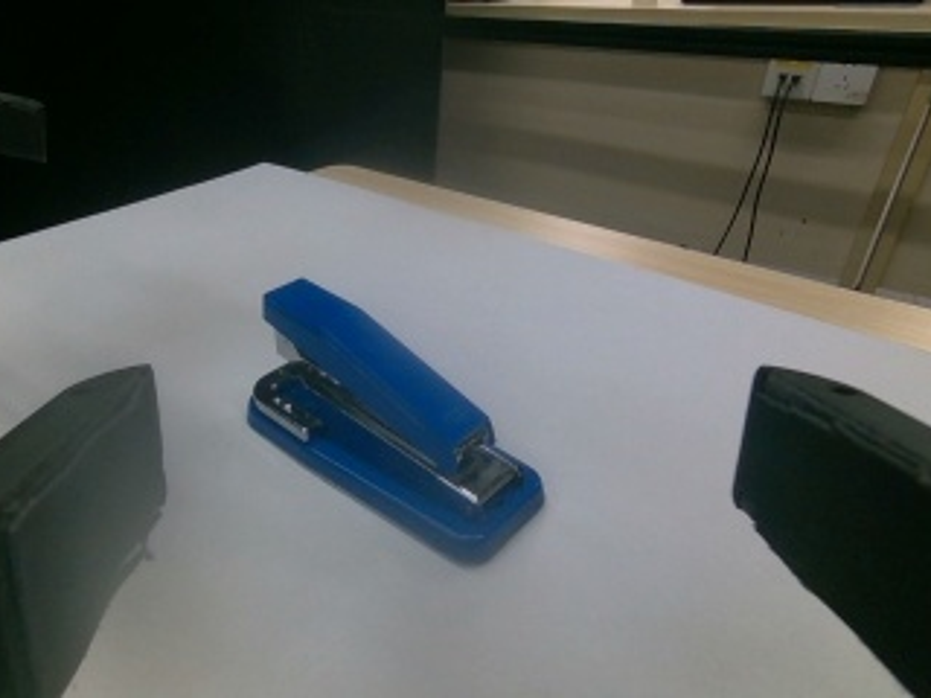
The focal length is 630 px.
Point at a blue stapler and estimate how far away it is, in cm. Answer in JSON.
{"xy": [353, 405], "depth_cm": 25.8}
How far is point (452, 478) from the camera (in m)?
0.23
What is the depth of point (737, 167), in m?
1.31
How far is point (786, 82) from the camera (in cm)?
119.7
